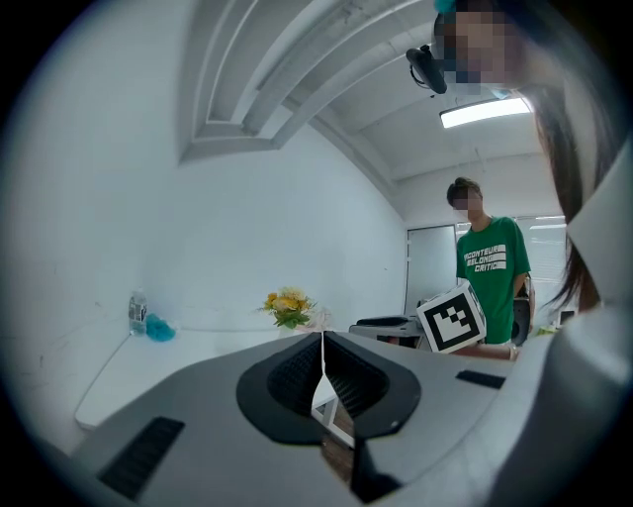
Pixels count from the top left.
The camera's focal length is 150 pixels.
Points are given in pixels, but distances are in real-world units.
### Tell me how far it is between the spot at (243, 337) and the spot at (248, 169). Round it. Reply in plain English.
Taking depth into account, the spot at (243, 337) and the spot at (248, 169) are 1.0 meters apart.

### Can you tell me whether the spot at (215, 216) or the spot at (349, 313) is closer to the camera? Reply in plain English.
In the comparison between the spot at (215, 216) and the spot at (349, 313), the closer to the camera is the spot at (215, 216).

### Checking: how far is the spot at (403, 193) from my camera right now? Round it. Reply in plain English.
The spot at (403, 193) is at a depth of 2.4 meters.

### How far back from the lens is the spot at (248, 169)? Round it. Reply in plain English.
The distance from the camera to the spot at (248, 169) is 0.8 meters.

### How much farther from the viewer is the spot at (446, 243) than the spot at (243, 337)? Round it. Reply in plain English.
The depth of the spot at (446, 243) exceeds that of the spot at (243, 337) by 1.2 meters.

